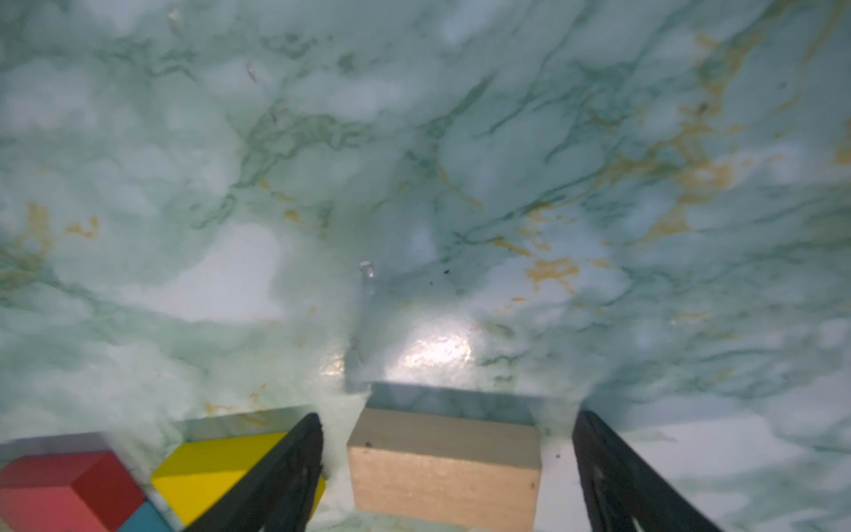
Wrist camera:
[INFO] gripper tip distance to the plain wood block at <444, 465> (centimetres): 1
